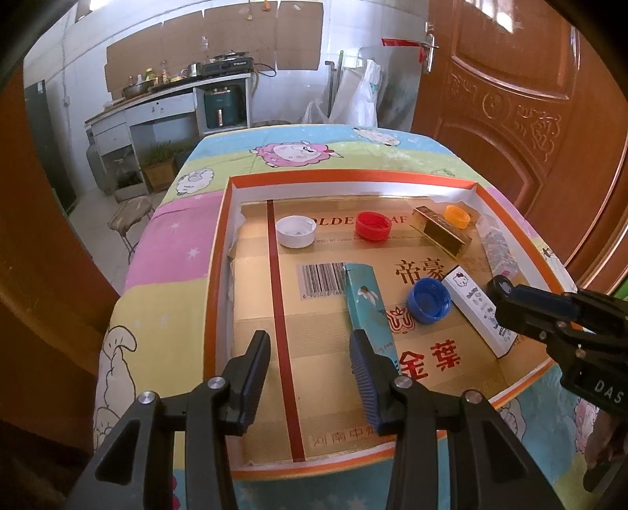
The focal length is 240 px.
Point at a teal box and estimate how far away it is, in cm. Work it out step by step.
Pixel: (367, 304)
Opposite edges: (350, 323), (385, 313)
Apparent size = √((385 − 350)² + (323 − 313)²) = 36 px
Actual size ≈ 2.1 cm
Distance from the camera = focal length × actual size / apparent size = 240 × 2.1 / 36 = 14.0 cm
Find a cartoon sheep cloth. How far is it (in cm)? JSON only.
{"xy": [298, 151], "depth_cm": 33.4}
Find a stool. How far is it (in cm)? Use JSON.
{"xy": [130, 214], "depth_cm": 84.6}
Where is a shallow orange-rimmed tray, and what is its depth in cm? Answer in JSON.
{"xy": [220, 251], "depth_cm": 15.5}
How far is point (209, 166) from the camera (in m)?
0.298
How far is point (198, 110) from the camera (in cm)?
111.2
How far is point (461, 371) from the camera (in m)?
0.127
